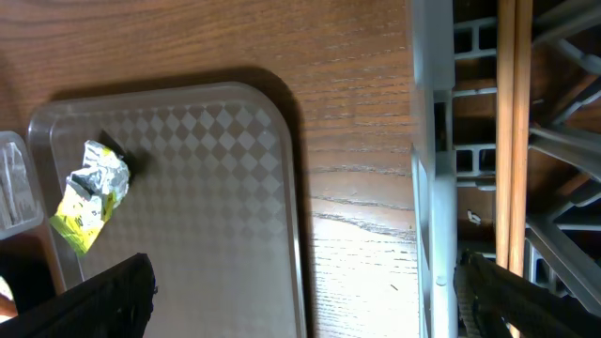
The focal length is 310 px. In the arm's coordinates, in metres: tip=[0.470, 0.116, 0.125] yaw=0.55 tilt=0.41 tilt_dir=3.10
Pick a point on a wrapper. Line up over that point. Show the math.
Wrapper: at (97, 186)
Where the gripper would land: (363, 181)
Offset right in the image ≈ -0.237 m
Offset up in the image ≈ -0.020 m
Image right, in the arm's axes = (cos(yaw), sin(yaw)) = (cos(0.55), sin(0.55)) = (0.853, 0.523)
Image up, in the arm's axes = (-sin(yaw), cos(yaw)) = (-0.523, 0.853)
Move = offset right × image right + offset up × image up = -0.237 × (0.853, 0.523) + (-0.020) × (-0.523, 0.853) = (-0.192, -0.141) m
Goal = tip + move = (0.470, 0.116) + (-0.192, -0.141) = (0.278, -0.025) m
Length of the move = √((-0.192)² + (-0.141)²) = 0.238 m
Lined up before moving (within 0.02 m)? 0.238 ≥ 0.02, so no
